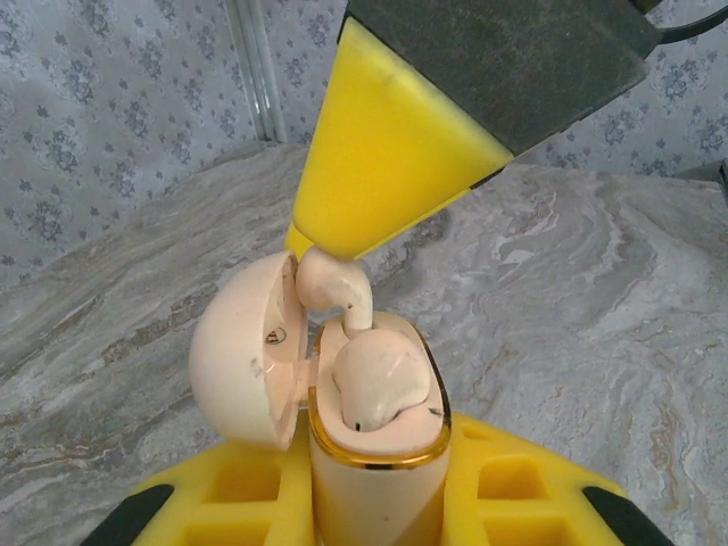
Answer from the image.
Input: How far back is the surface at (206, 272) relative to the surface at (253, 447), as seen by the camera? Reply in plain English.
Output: Depth-wise, the surface at (206, 272) exceeds the surface at (253, 447) by 40.1 centimetres.
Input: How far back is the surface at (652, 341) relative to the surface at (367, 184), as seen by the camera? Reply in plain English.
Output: Depth-wise, the surface at (652, 341) exceeds the surface at (367, 184) by 28.1 centimetres.
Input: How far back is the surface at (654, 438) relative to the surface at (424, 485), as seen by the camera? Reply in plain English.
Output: Depth-wise, the surface at (654, 438) exceeds the surface at (424, 485) by 22.5 centimetres.
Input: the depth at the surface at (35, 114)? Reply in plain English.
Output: From the viewpoint of this photo, the surface at (35, 114) is 49.9 centimetres away.
